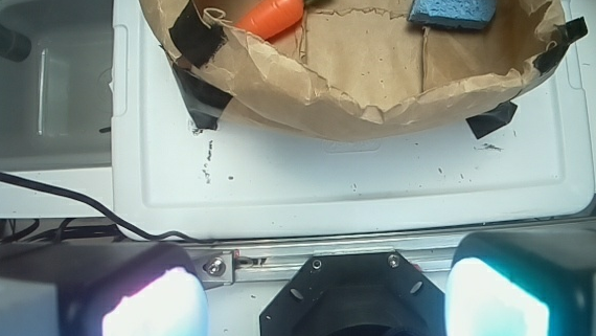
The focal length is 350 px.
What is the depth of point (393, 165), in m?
0.287
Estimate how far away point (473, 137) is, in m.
0.287
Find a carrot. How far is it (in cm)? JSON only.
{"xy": [279, 8], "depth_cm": 28.0}
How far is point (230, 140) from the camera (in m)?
0.293
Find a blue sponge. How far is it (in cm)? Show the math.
Pixel: (453, 5)
Edge pixels: (413, 3), (494, 14)
Size in the image = √((494 - 413)² + (14 - 3)²) = 82 px
Physical size ≈ 6.7 cm
Distance = focal length · physical size / size in the image = 350 · 6.7 / 82 = 28.6 cm
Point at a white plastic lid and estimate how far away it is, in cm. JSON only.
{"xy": [361, 180], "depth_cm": 28.6}
